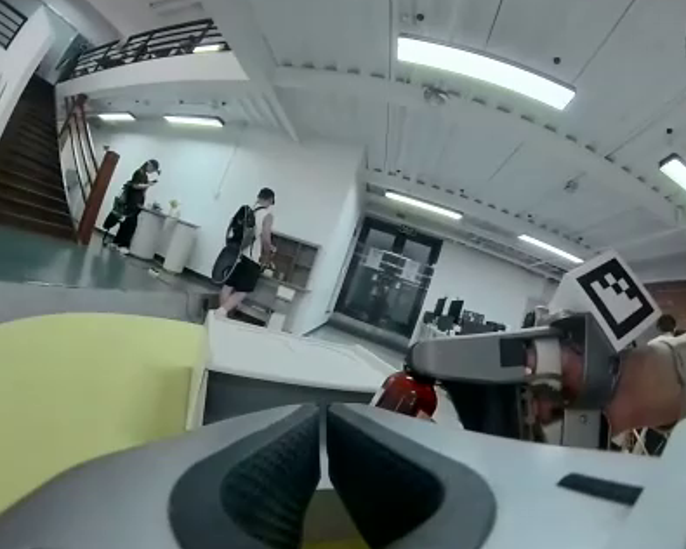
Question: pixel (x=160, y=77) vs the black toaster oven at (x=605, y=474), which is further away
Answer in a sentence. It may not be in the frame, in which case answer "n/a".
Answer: n/a

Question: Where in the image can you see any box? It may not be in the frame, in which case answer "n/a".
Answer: (x=275, y=376)

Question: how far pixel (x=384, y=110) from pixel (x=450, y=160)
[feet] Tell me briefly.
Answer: Looks like 3.7 ft.

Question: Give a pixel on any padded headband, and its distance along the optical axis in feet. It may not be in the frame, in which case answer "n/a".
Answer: n/a

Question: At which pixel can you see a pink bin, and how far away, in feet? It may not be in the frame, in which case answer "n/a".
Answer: n/a

